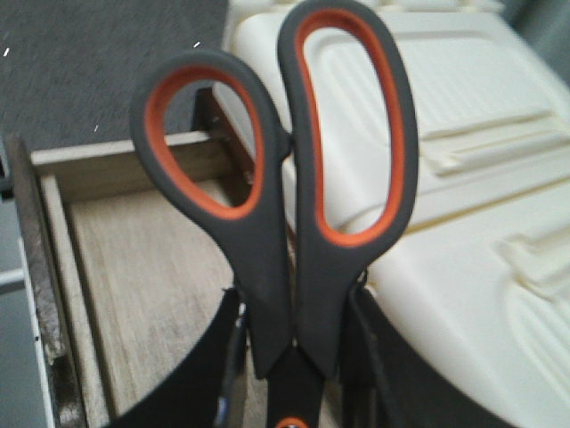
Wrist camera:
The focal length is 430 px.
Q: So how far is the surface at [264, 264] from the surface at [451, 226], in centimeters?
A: Estimated: 13.0cm.
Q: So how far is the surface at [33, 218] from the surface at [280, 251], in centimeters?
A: Estimated: 19.4cm.
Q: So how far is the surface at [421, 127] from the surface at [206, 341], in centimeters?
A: Estimated: 18.7cm.
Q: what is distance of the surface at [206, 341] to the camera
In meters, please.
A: Around 0.085m.
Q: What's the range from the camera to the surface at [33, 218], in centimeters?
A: 23.7cm, roughly.
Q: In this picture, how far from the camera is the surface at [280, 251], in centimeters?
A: 9.8cm or so.
